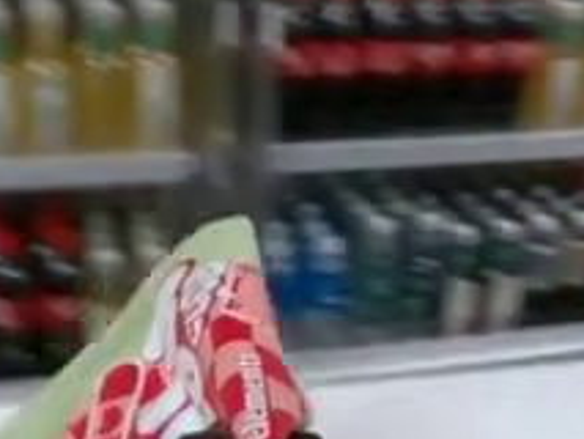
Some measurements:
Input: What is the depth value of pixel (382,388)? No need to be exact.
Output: 58 centimetres
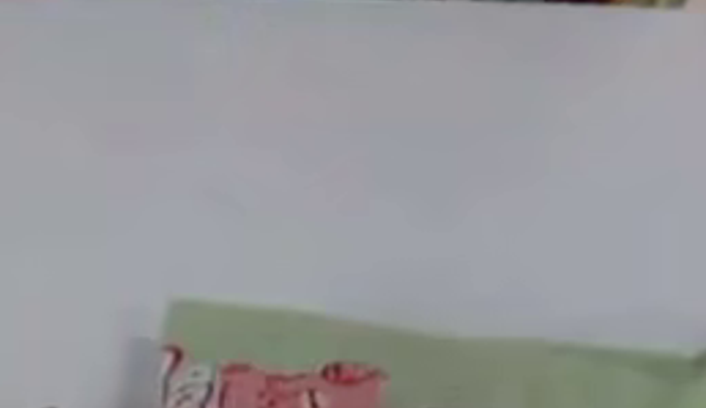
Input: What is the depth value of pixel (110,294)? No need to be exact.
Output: 31 centimetres
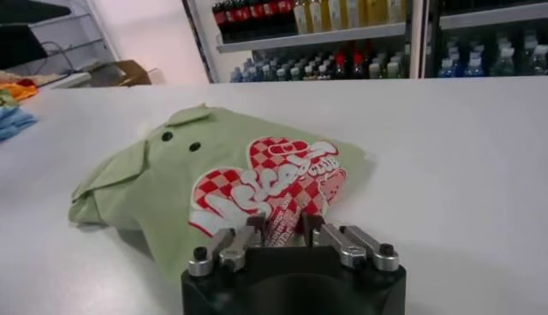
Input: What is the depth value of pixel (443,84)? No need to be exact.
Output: 39 centimetres
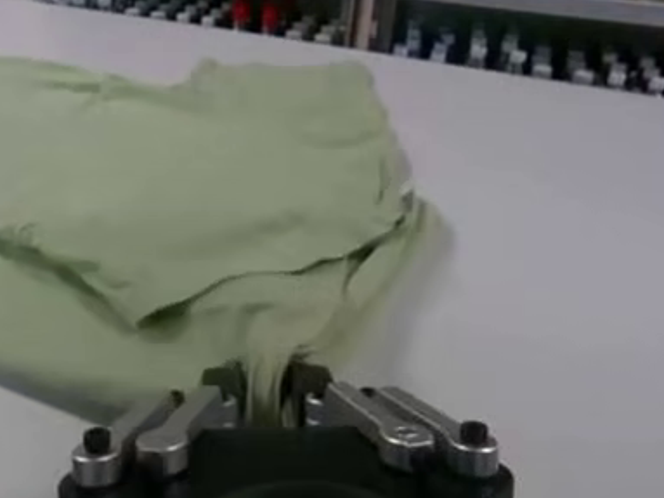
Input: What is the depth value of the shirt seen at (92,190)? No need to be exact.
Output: 38 centimetres
